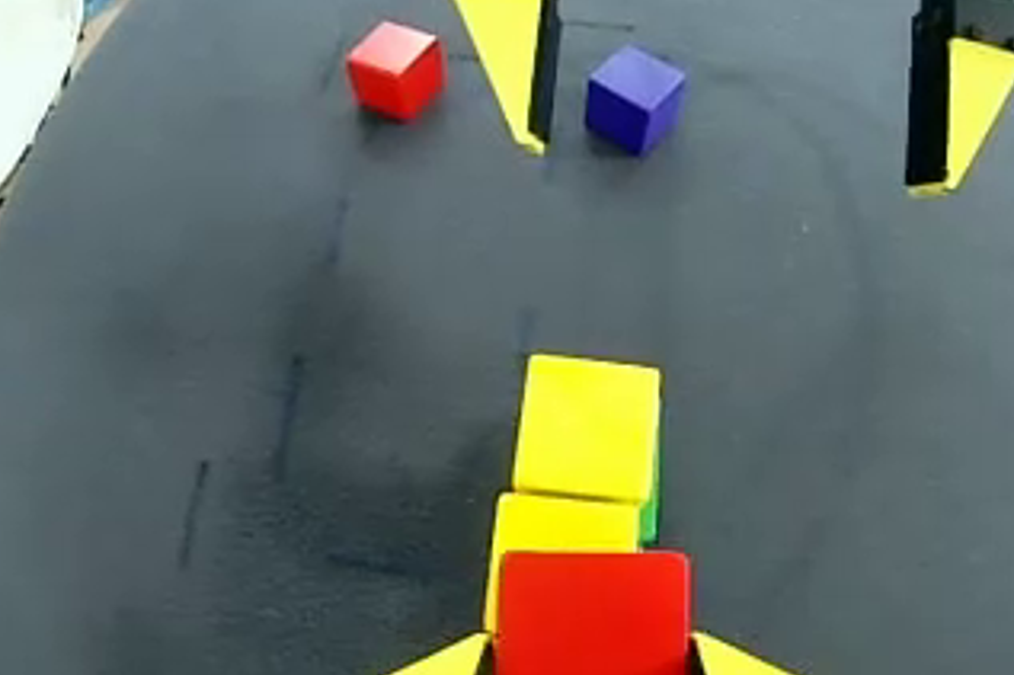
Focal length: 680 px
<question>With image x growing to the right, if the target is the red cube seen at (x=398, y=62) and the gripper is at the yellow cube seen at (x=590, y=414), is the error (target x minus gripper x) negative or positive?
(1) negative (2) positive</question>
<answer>1</answer>
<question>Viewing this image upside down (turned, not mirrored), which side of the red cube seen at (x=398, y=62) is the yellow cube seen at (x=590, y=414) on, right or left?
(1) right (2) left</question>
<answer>2</answer>
